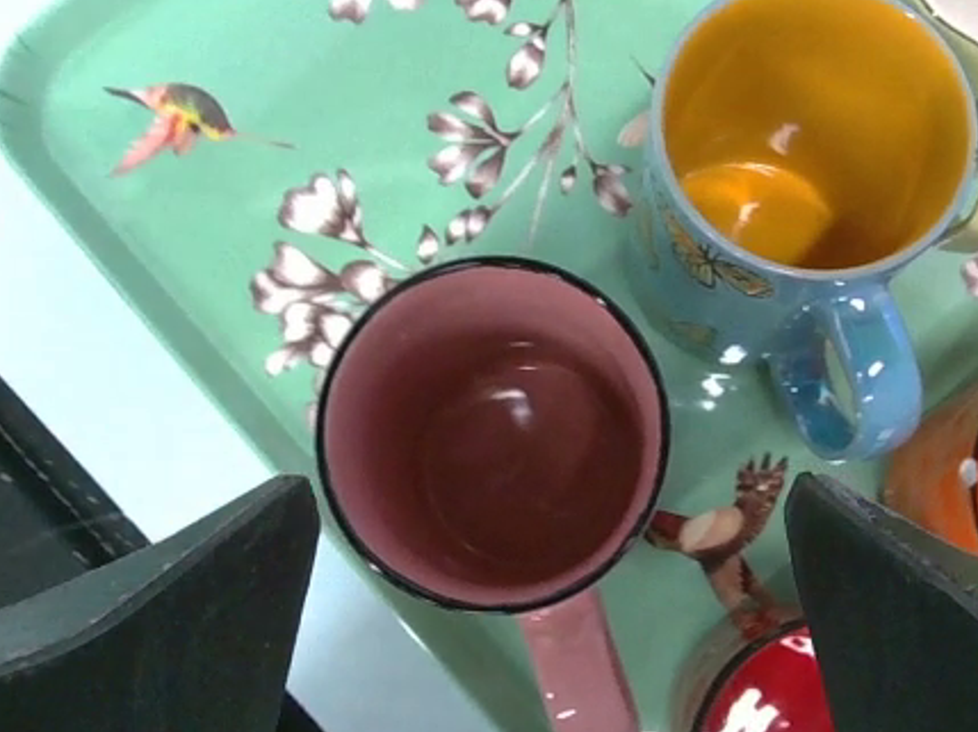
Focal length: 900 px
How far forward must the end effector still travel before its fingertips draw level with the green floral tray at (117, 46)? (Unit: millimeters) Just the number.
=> 264
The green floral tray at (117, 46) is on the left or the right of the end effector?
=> left
